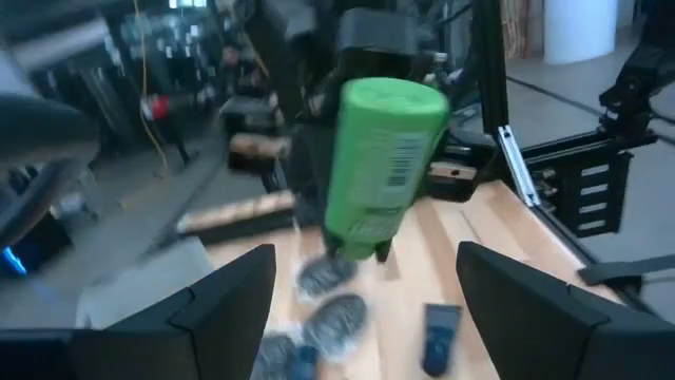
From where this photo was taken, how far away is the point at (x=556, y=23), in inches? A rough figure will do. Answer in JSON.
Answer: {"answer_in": 144}
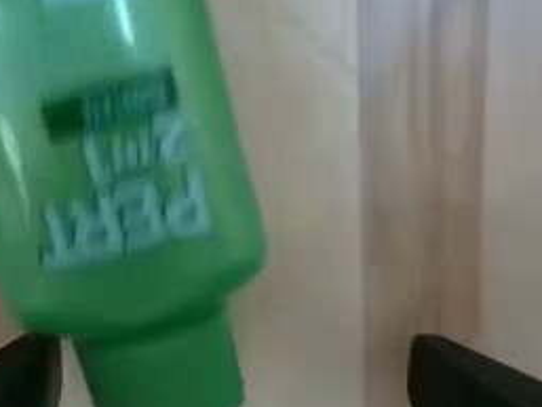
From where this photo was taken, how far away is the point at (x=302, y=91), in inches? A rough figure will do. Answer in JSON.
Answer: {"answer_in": 4}
